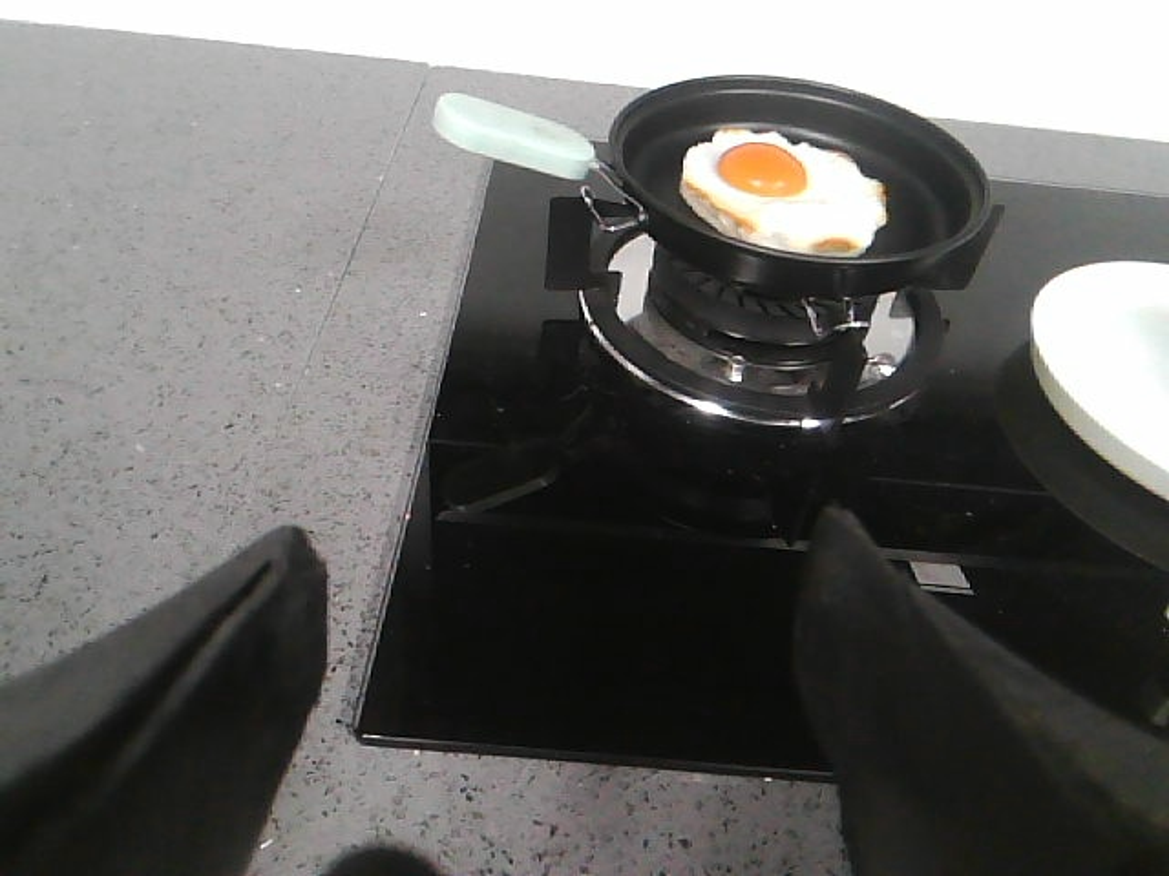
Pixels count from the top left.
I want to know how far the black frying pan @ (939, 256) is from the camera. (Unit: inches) Looks like 13.6 in.
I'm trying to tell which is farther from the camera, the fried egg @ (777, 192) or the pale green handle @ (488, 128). the fried egg
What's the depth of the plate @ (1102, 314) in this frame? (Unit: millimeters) Roughly 455 mm from the viewpoint.
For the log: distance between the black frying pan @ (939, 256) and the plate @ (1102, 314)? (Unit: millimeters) It's about 166 mm.
